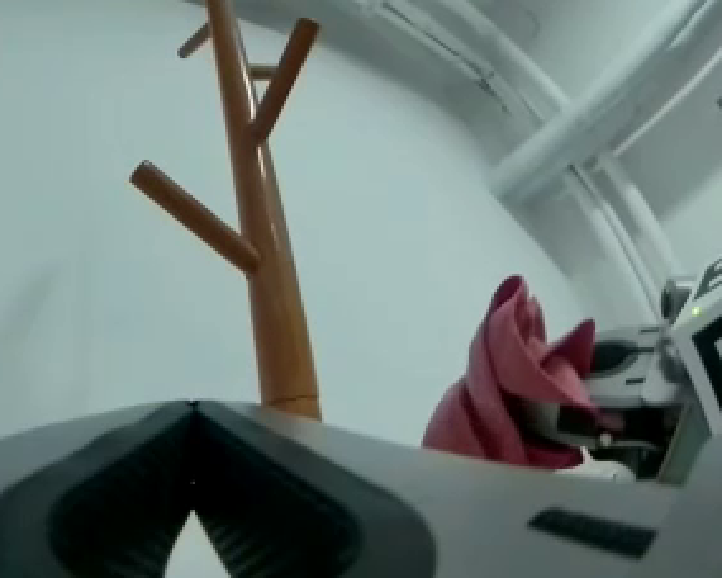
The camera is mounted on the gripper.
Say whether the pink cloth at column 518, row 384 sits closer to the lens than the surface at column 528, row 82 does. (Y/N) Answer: Y.
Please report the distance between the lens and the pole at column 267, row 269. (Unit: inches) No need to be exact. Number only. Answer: 9
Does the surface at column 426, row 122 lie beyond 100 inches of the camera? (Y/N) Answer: N.
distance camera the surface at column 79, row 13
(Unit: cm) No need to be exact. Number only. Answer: 65
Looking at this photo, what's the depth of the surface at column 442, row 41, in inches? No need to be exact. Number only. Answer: 69
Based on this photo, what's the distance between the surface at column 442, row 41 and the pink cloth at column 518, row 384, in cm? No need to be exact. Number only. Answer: 198
